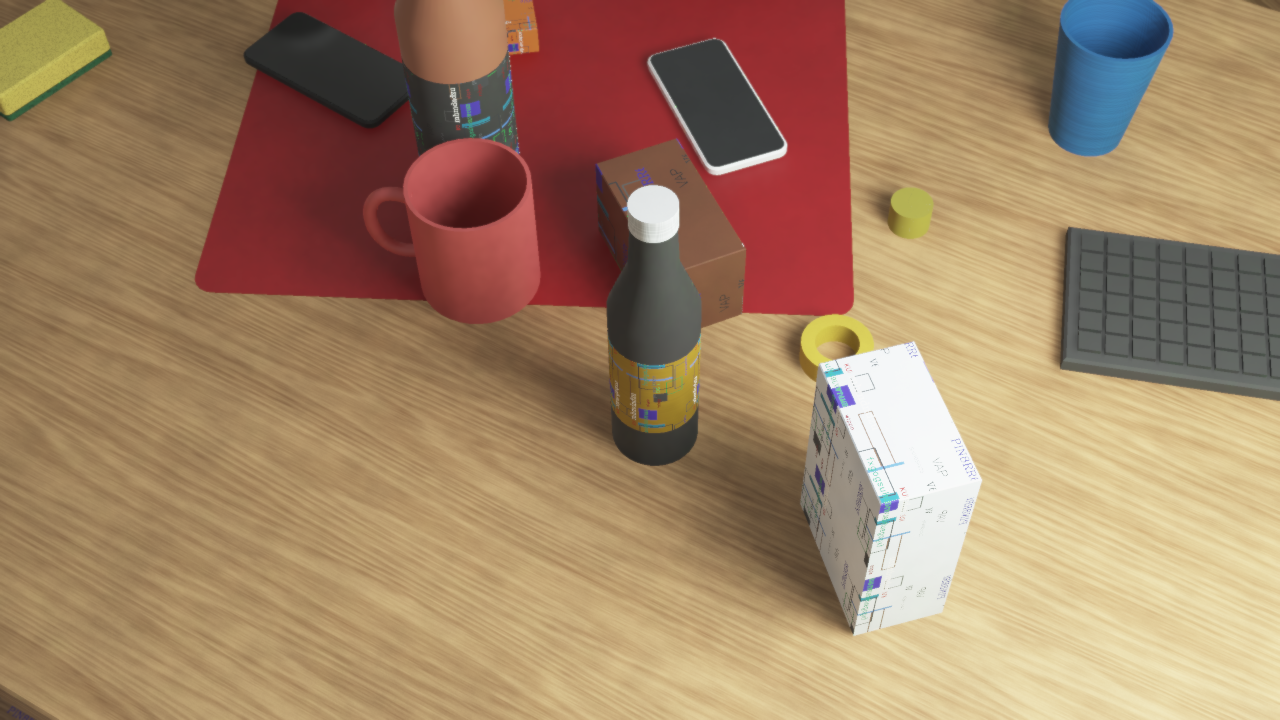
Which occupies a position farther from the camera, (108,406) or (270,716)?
(108,406)

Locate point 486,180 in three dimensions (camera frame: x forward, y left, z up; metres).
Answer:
(1.150, 0.113, 0.132)

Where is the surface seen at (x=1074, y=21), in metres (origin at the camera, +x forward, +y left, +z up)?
(1.207, -0.336, 0.262)

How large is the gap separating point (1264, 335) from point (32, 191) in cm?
94.2

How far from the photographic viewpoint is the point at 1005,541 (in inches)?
40.65

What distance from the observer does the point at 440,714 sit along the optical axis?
96.3 cm

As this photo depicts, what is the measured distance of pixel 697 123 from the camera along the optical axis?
1259 millimetres

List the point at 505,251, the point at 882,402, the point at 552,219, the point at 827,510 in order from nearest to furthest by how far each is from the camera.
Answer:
the point at 882,402 < the point at 827,510 < the point at 505,251 < the point at 552,219

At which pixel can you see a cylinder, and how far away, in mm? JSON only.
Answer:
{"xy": [910, 213], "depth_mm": 1178}

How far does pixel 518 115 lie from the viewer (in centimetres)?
127.9

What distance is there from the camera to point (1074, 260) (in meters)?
1.16

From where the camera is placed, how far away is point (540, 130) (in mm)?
1268

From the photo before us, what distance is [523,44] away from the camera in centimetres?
131.6

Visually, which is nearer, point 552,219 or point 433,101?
point 433,101

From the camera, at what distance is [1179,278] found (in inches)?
45.07

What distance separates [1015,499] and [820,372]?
0.21 meters

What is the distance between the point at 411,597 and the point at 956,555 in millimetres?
349

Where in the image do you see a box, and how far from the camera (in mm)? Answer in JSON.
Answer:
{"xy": [886, 487], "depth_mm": 873}

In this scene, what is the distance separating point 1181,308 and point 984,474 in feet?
0.67
